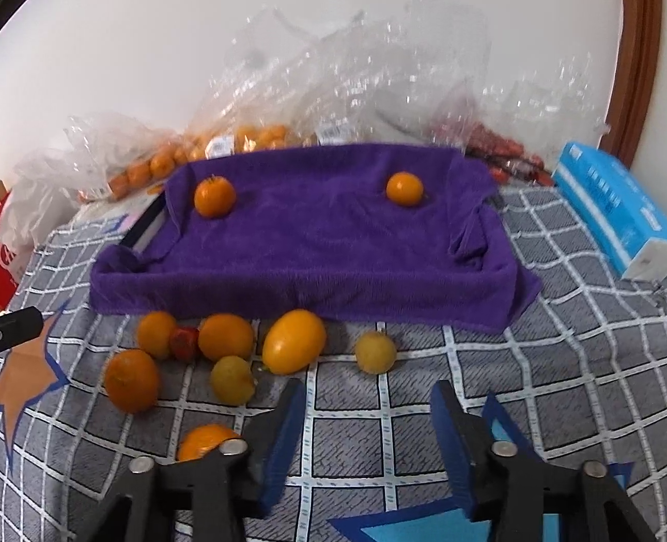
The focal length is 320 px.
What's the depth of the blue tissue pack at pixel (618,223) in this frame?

7.7 inches

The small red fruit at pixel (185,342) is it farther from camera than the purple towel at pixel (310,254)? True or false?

false

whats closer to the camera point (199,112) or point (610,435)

point (610,435)

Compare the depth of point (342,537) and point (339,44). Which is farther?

point (339,44)

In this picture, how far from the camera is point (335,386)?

6.9 inches

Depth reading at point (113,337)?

8.5 inches

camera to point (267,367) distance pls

6.9 inches

